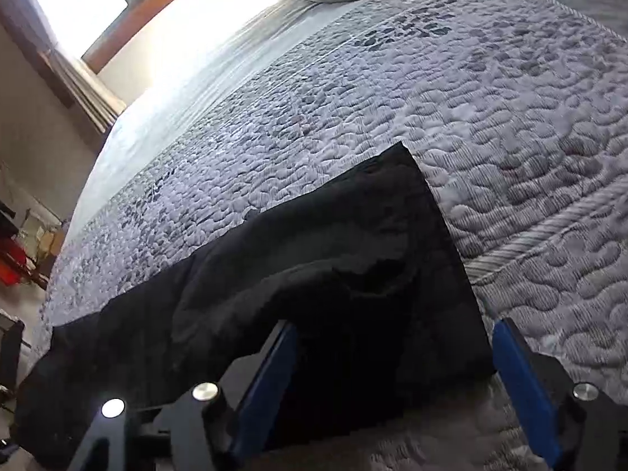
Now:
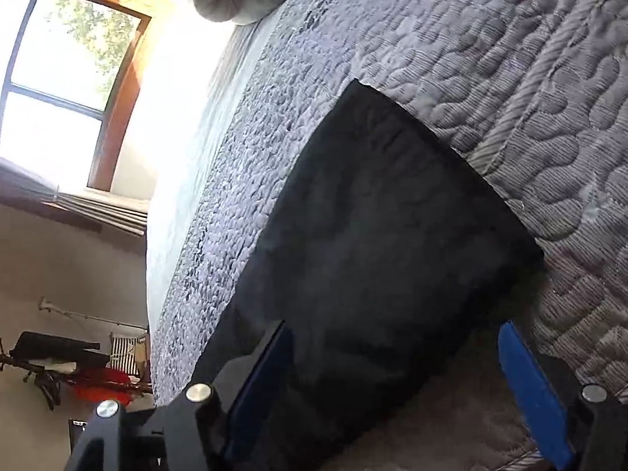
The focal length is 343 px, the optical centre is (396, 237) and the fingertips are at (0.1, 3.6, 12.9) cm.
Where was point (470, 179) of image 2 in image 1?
[462, 284]
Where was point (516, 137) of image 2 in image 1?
[512, 268]
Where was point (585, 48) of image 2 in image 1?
[601, 226]
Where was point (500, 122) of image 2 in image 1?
[505, 248]
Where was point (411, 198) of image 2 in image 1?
[405, 272]
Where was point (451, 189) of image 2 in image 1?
[446, 289]
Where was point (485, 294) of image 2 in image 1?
[444, 381]
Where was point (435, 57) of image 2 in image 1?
[477, 160]
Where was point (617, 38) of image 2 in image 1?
out of view
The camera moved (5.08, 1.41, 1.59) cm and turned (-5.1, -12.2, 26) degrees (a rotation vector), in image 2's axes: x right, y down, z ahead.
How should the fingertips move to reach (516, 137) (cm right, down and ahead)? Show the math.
Match in image 1: (512, 268)
Lens distortion: small
With the camera's turn undone = (512, 268) rotated by (5.1, 12.2, -26) degrees = (594, 163)
Disparity in x = 594 - 516 = 78 px
Pixels from centre = 594 - 396 = 198 px
Depth = (focal length × move right - pixels from centre × move ahead) / disparity = (343 × 5.08 - 198 × 1.59) / 78 = (1742.44 - 314.82) / 78 = 1427.62 / 78 = 18.3 cm
Right of the camera ≈ 6.9 cm
Down from the camera ≈ -5.7 cm
Offset = (right, down, depth) - fingertips = (6.9, -5.7, 18.3) - (0.1, 3.6, 12.9) = (6.8, -9.3, 5.4) cm
Between the fingers? no
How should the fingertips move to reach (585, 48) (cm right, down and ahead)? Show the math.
Match in image 1: (601, 226)
Lens distortion: too large to triangulate
Depth ≈ 15.7 cm
Right of the camera ≈ 11.1 cm
Down from the camera ≈ -11.1 cm
Offset = (right, down, depth) - fingertips = (11.1, -11.1, 15.7) - (0.1, 3.6, 12.9) = (11.0, -14.7, 2.8) cm
Between the fingers? no
